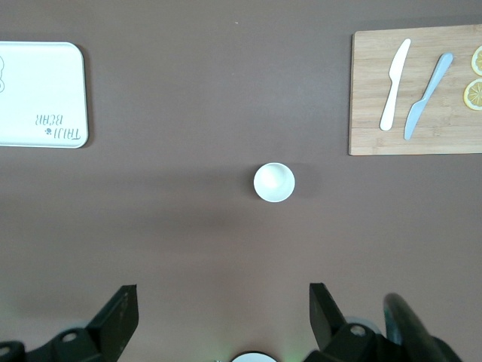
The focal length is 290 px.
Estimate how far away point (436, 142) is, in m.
0.588
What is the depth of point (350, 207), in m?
0.633
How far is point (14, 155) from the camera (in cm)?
66.4
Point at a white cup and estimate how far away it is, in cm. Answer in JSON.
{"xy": [273, 177], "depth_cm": 61.9}
